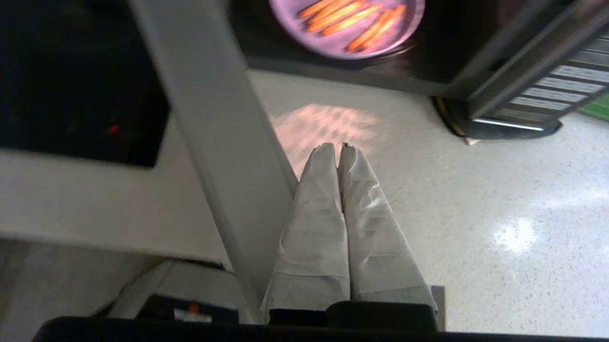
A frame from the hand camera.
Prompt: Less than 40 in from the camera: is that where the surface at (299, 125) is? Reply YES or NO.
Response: YES

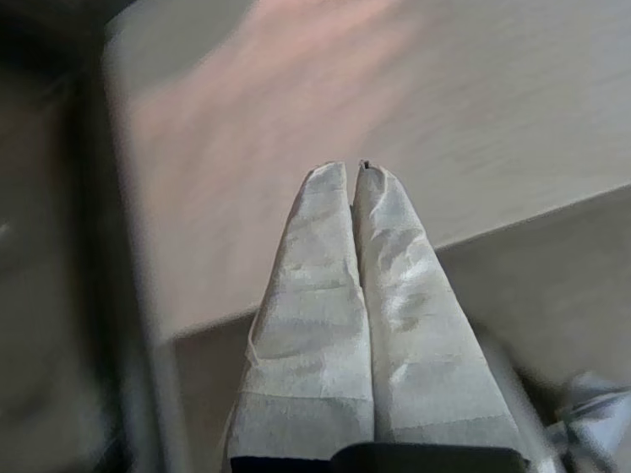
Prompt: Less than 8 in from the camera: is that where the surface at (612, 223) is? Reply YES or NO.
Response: NO

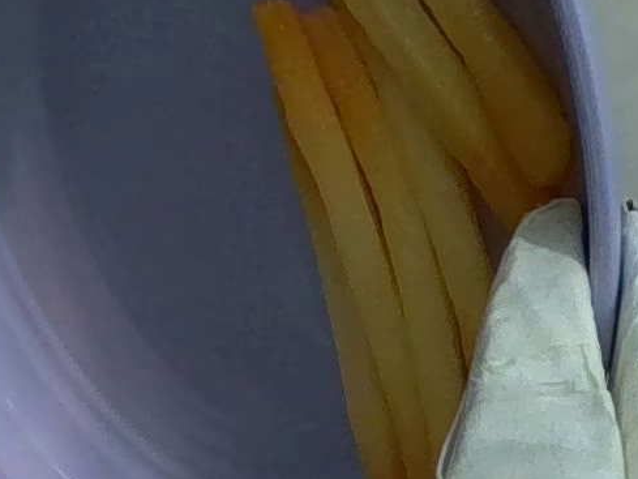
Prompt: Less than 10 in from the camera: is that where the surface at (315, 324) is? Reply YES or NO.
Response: YES

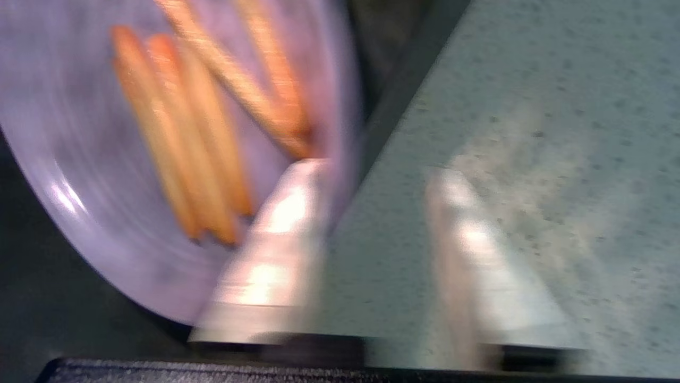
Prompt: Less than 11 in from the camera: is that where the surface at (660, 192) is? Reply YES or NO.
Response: YES

